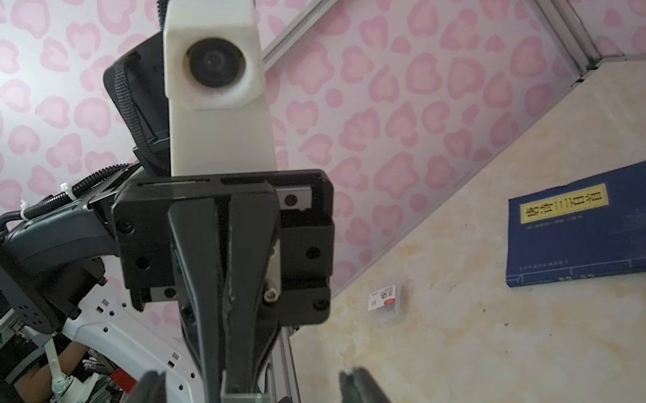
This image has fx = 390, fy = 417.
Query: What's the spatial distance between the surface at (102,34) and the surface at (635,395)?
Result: ~0.809 meters
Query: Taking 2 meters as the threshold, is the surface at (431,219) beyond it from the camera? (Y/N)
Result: N
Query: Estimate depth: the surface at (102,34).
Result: ~0.617 meters
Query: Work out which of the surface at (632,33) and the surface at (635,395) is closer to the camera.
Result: the surface at (635,395)
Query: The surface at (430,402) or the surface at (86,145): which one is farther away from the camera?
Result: the surface at (86,145)
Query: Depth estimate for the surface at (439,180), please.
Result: ~0.827 meters
